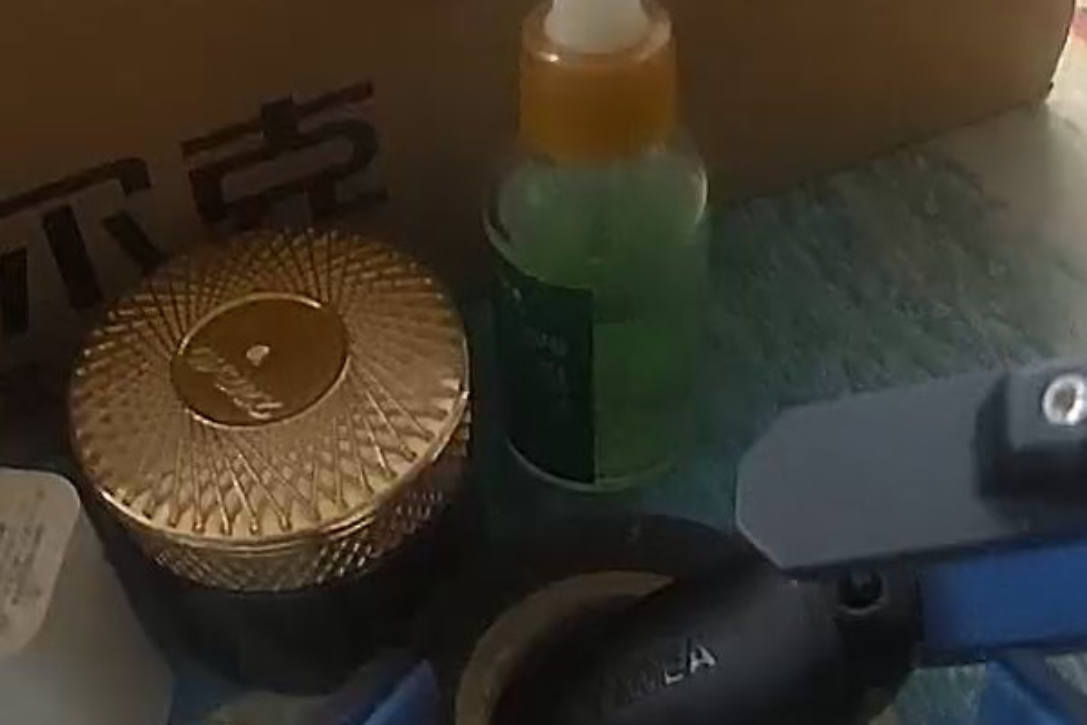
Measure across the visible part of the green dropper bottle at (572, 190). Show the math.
Actual size: about 3.1 cm
Endpoints: (495, 190), (709, 190)
Size in the image = 709 - 495 = 214 px
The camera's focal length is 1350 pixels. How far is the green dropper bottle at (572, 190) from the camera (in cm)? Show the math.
Depth = focal length * actual size / size in the image = 1350 * 3.1 / 214 = 19.6 cm
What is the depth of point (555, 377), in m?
0.200
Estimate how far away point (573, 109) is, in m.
0.174
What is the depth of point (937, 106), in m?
0.284
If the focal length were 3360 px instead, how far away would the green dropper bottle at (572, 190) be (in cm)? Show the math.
Depth = focal length * actual size / size in the image = 3360 * 3.1 / 214 = 48.7 cm
